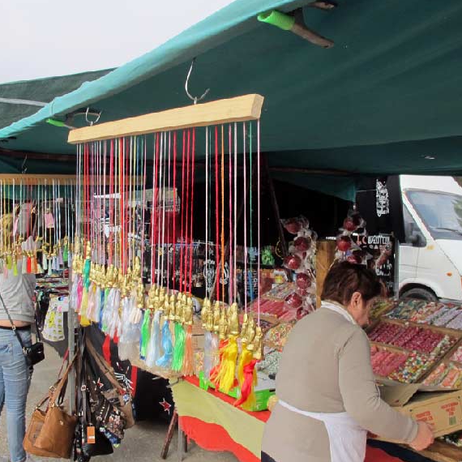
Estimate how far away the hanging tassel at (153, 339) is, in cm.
171.6
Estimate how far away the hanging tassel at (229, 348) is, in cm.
142.0
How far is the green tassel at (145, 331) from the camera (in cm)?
177.6
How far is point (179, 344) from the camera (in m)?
1.657
